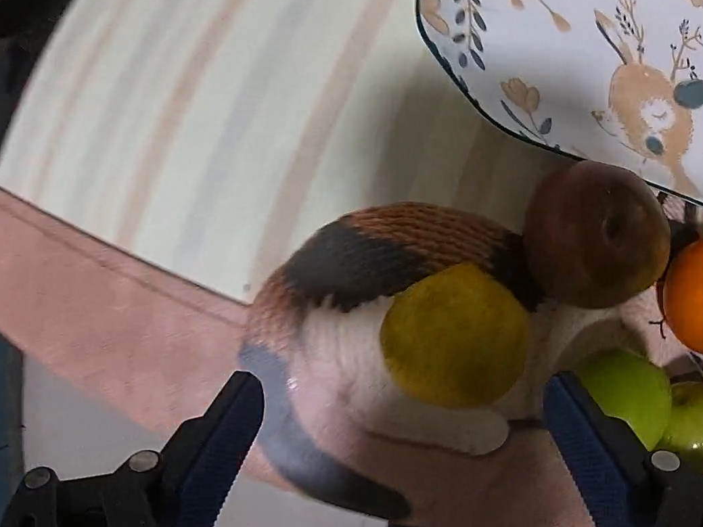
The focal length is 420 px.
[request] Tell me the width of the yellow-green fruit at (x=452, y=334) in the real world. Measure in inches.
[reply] approximately 2.1 inches
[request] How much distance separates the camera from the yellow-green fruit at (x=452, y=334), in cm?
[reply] approximately 13.9 centimeters
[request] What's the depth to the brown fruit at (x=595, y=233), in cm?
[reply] approximately 14.1 centimeters
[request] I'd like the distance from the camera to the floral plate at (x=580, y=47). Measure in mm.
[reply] approximately 192 millimeters
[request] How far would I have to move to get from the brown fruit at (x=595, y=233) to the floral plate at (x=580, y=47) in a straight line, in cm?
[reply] approximately 12.2 centimeters
